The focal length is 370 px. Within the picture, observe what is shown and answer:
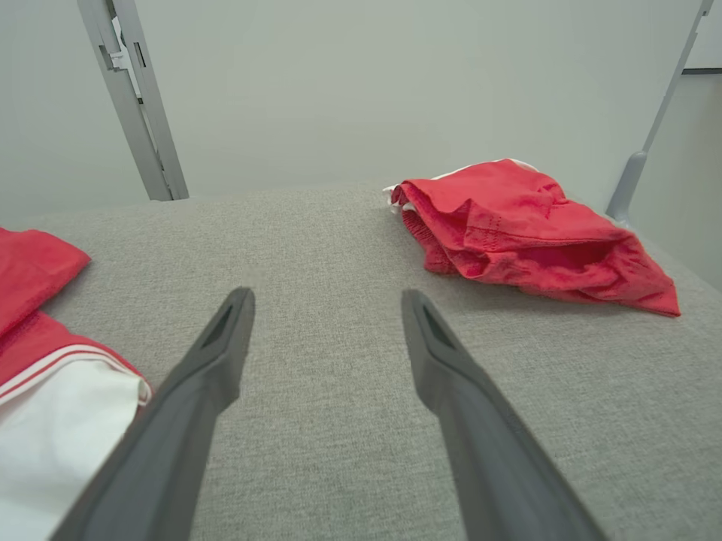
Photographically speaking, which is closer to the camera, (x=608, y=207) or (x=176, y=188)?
(x=176, y=188)

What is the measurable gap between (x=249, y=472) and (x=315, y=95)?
615 mm

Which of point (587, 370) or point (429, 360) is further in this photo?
point (587, 370)

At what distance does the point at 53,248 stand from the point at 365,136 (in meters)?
0.56

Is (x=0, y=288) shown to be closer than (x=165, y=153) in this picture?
Yes

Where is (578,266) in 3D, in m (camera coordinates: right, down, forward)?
(0.132, -0.003, 0.244)

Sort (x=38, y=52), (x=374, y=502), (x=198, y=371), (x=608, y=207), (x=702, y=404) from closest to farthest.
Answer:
(x=198, y=371) < (x=374, y=502) < (x=702, y=404) < (x=38, y=52) < (x=608, y=207)

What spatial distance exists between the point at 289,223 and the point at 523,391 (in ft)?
0.74

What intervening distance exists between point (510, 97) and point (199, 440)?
805 millimetres

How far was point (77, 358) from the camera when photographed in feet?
0.50

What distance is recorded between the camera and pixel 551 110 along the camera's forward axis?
2.483 feet

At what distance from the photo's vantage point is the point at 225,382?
0.08m

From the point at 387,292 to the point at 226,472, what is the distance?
0.15 metres

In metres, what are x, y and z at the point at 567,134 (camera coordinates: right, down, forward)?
(0.415, -0.277, 0.796)

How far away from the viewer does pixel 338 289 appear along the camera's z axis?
0.26 meters

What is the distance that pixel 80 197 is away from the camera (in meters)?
0.63

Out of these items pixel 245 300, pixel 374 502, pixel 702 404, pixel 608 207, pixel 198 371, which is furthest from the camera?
pixel 608 207

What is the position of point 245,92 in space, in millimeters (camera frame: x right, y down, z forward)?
(-194, -302, 603)

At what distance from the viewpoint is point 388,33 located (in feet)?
1.99

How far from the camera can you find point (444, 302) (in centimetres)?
25.6

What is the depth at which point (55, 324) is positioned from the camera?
211 millimetres

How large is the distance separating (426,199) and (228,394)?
0.723ft

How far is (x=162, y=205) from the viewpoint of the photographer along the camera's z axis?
1.256 feet
